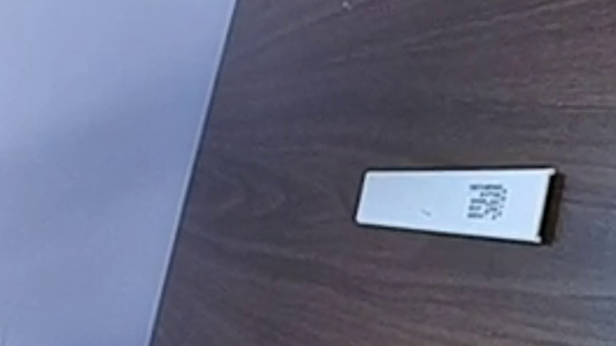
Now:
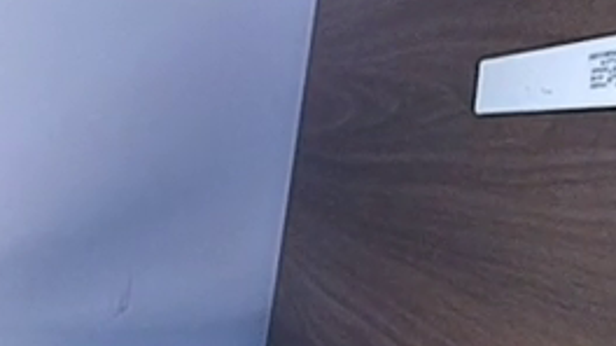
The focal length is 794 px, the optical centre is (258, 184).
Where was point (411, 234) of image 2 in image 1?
[284, 328]
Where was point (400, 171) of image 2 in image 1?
[278, 265]
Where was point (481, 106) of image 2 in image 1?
[362, 215]
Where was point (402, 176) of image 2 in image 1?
[280, 270]
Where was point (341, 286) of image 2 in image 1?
out of view
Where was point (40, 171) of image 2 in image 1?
out of view
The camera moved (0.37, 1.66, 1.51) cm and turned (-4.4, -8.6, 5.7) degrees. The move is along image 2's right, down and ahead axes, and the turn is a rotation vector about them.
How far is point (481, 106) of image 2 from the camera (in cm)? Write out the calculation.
Match in image 1: (362, 215)
Lens distortion: too large to triangulate
Depth by eye ≈ 39.9 cm
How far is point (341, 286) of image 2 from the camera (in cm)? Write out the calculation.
Match in image 1: out of view, so can't triangulate
Depth by eye ≈ 58.6 cm
